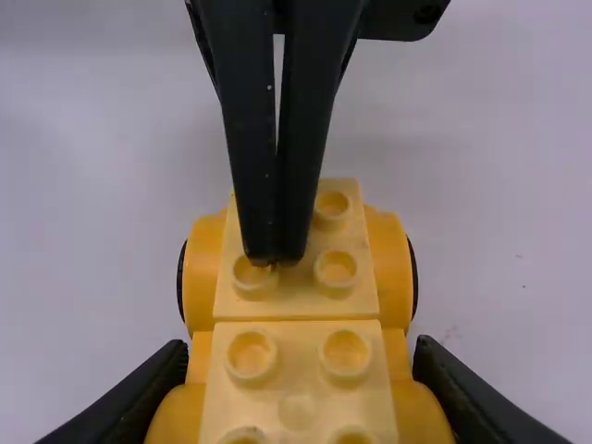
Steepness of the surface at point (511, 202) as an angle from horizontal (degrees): 0
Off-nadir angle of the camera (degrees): 39
